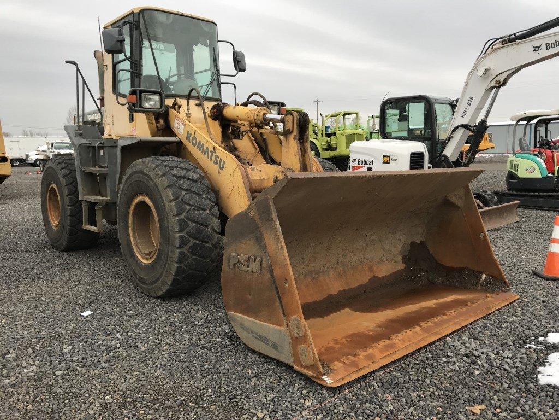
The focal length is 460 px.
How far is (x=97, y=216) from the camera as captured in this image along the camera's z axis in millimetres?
5223

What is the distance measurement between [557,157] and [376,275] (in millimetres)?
8605

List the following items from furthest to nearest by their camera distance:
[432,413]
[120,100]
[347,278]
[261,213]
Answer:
1. [120,100]
2. [347,278]
3. [261,213]
4. [432,413]

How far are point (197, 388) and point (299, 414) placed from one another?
2.07 feet

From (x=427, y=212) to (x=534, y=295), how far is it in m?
1.16

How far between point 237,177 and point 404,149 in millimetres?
4209

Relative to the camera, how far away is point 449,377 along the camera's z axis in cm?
268

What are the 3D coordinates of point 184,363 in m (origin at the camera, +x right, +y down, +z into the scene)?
(-0.60, 0.97, 2.88)

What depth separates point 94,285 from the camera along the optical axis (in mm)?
4516

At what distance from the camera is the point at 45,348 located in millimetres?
3111

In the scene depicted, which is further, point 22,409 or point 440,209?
point 440,209

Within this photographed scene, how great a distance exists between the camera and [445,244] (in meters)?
4.14

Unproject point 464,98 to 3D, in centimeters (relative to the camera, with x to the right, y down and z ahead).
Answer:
(364, -220, 903)

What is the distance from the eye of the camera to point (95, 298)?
412 cm

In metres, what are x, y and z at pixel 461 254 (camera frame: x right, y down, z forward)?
(1.59, 0.39, 4.02)

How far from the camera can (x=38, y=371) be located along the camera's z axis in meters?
2.81

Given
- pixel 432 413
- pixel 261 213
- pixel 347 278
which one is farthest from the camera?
pixel 347 278

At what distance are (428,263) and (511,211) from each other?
15.2ft

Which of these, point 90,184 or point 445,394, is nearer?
point 445,394

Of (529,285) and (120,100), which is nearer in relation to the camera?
(529,285)

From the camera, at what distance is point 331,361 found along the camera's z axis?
2648 mm

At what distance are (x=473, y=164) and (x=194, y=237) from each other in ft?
83.9

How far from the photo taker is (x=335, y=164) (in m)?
17.7
